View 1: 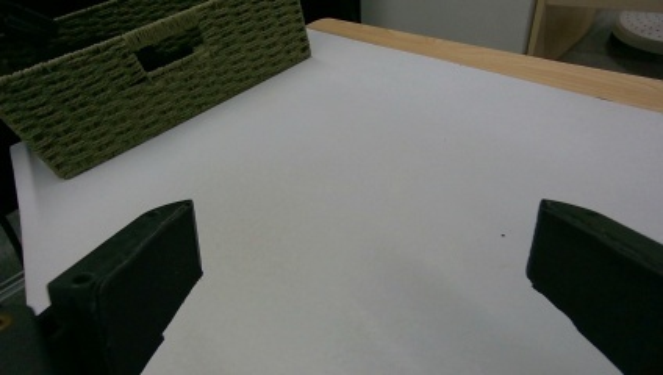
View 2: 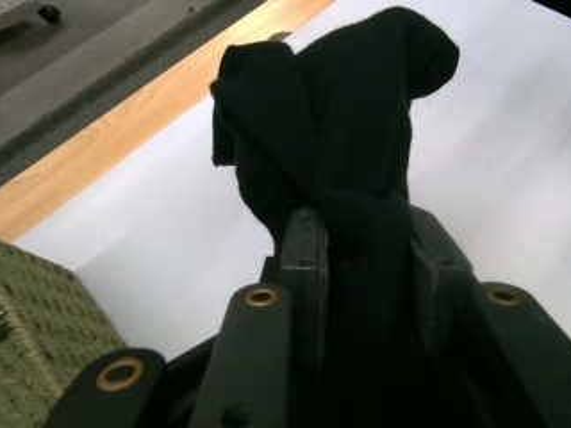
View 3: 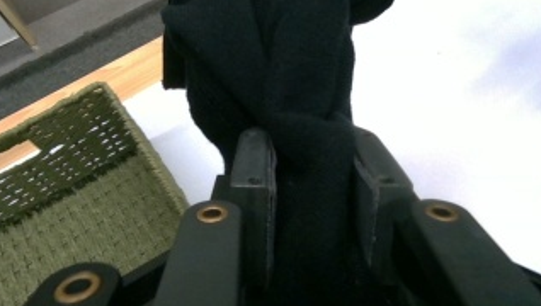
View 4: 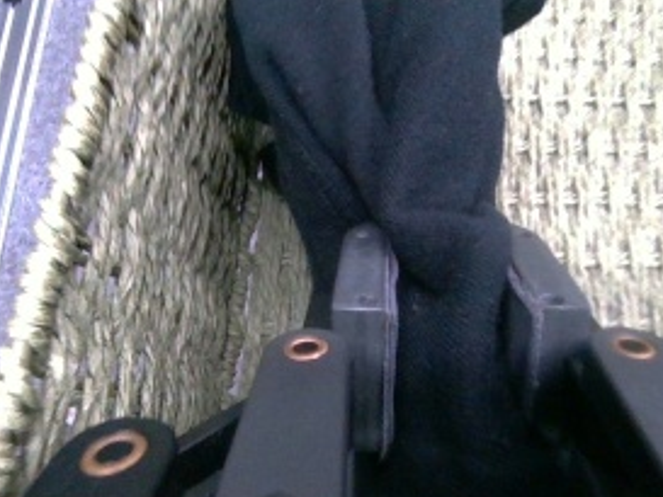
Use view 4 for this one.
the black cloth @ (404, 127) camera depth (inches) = 4
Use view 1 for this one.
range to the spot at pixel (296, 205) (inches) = 12
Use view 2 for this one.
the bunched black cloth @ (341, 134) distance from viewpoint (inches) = 4
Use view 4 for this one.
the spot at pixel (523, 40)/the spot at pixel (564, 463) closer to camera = spot at pixel (564, 463)
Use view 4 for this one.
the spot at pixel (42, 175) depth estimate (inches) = 36
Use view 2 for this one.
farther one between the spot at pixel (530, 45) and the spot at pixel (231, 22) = spot at pixel (231, 22)
